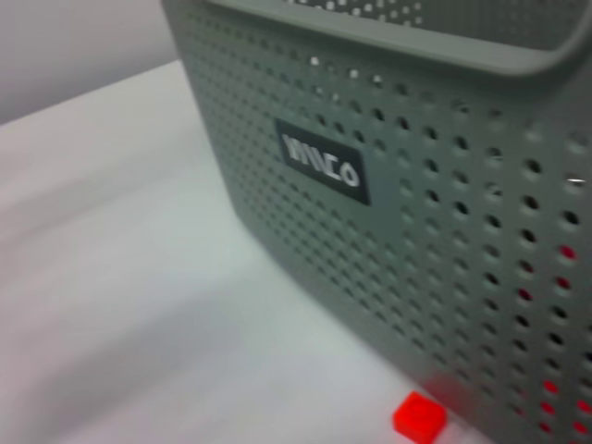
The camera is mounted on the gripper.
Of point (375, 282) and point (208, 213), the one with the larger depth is point (208, 213).
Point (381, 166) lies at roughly 176 millimetres from the camera.
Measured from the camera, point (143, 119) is 538 millimetres away.
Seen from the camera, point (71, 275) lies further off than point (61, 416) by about 89 millimetres.
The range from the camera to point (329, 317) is 287 millimetres.
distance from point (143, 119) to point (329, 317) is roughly 335 millimetres
